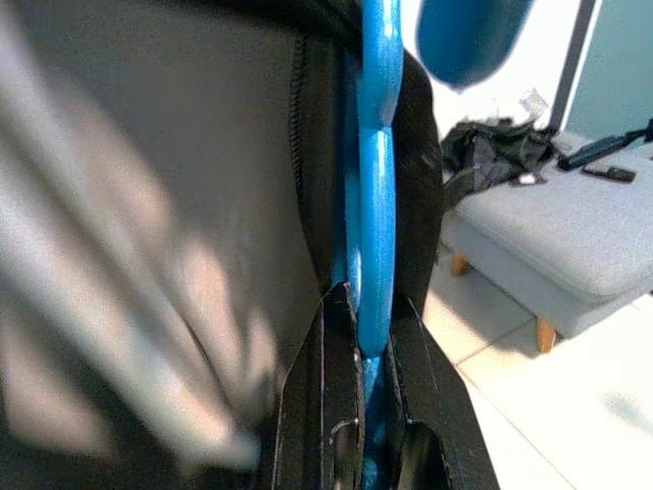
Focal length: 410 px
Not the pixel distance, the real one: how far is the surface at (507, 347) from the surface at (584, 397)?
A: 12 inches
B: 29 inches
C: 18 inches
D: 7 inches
D
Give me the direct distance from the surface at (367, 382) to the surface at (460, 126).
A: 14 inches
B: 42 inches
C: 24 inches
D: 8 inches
B
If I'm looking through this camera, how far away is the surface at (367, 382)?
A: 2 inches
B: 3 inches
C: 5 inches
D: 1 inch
B
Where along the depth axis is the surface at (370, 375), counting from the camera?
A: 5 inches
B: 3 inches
B
